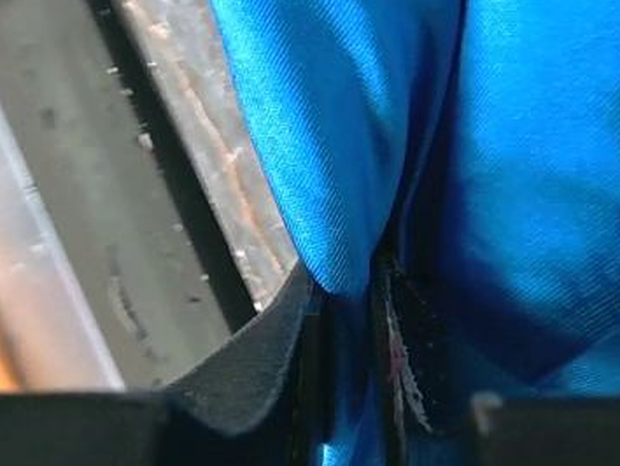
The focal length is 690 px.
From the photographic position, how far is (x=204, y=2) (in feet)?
0.565

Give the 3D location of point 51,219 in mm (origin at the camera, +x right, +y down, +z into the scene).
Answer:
(-114, -6, 313)

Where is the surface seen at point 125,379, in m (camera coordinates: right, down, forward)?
(-0.081, 0.064, 0.313)

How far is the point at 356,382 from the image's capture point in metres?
0.124

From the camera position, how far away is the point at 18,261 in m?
0.382

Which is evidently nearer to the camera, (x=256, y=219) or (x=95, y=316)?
(x=256, y=219)

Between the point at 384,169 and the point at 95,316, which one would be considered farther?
the point at 95,316

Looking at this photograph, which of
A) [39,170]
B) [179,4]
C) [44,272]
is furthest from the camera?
[44,272]

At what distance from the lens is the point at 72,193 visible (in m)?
0.283

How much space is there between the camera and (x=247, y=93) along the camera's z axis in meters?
0.109

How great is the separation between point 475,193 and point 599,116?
25mm

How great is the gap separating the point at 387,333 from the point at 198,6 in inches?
4.36

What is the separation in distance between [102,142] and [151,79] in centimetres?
4.8

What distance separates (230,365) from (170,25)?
0.412ft

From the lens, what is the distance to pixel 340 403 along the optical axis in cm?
12.5

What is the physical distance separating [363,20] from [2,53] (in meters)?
0.230

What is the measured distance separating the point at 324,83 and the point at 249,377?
0.046 metres

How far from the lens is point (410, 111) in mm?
114

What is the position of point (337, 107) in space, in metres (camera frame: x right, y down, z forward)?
(0.004, -0.020, 0.107)

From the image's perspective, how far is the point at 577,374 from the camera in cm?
11.2

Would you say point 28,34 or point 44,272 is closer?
point 28,34

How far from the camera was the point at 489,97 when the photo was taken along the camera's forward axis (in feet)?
0.345

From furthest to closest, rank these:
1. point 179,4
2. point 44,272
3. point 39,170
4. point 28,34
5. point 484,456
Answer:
1. point 44,272
2. point 39,170
3. point 28,34
4. point 179,4
5. point 484,456
